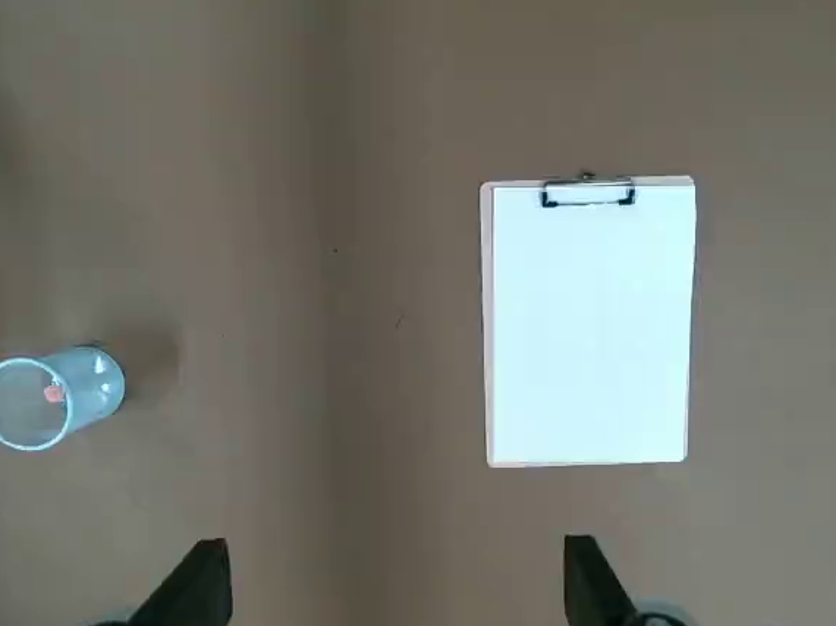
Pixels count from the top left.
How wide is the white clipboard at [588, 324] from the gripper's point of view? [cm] 22.3 cm
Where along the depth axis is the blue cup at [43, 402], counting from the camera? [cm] 58.2 cm
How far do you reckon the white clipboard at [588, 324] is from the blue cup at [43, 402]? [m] 0.576 m
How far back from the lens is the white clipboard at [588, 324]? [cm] 60.9 cm
